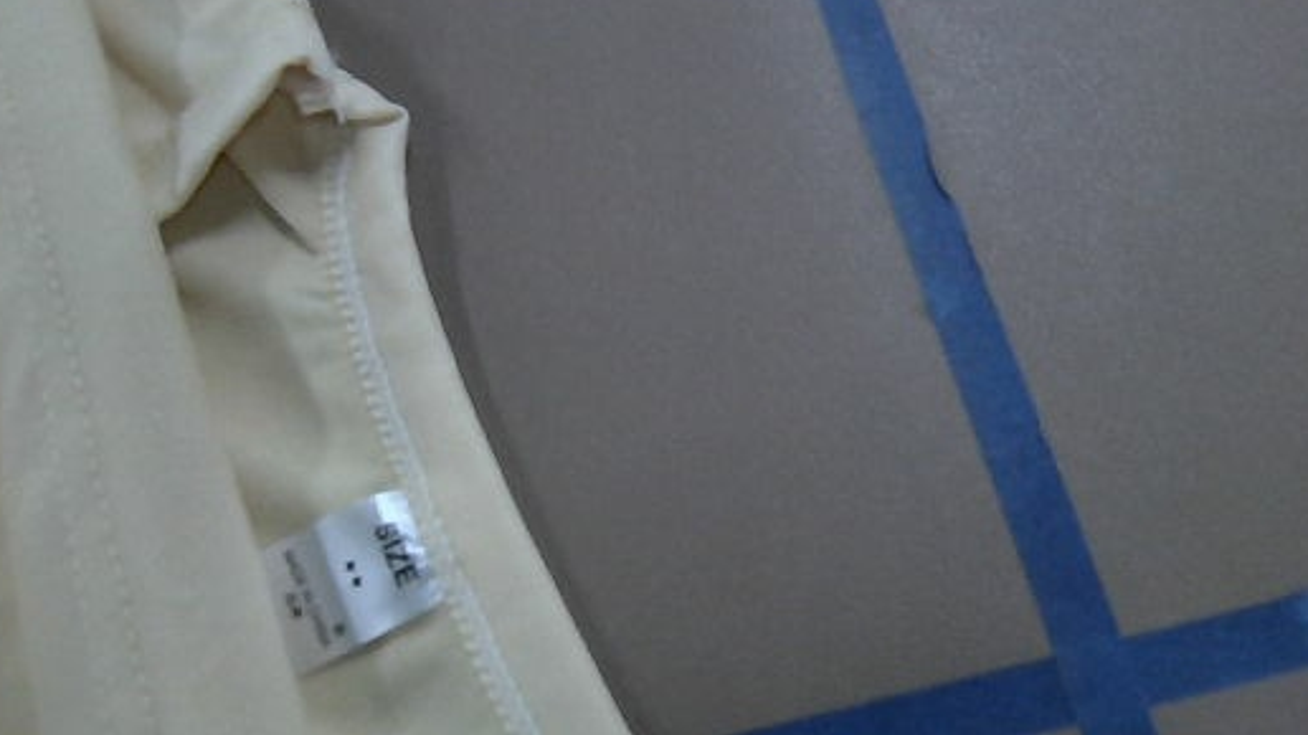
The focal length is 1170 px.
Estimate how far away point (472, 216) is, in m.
0.201
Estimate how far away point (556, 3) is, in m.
0.211
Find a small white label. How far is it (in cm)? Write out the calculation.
Position in the image: (351, 579)
Opposite edges: (280, 610), (422, 548)
Span in the image = √((422 - 280)² + (610 - 548)²) = 155 px
True span ≈ 2.4 cm
Depth = focal length × true span / span in the image = 1170 × 2.4 / 155 = 18.1 cm
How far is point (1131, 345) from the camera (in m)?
0.180
